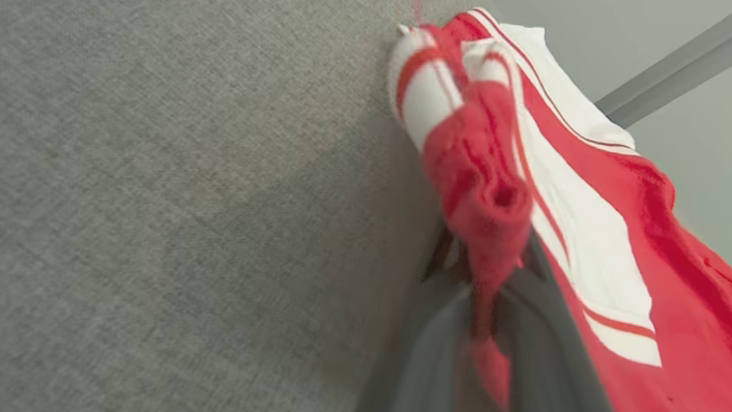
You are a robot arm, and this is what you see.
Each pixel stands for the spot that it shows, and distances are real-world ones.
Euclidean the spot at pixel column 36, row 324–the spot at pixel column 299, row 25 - 125 millimeters
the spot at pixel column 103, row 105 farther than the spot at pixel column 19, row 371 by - 29 millimeters
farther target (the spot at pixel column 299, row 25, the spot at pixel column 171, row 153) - The spot at pixel column 299, row 25
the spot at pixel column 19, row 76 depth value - 131 millimeters
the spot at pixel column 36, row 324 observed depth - 114 millimeters
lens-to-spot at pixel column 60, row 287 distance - 119 millimeters
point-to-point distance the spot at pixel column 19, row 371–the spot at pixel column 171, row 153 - 59 millimeters
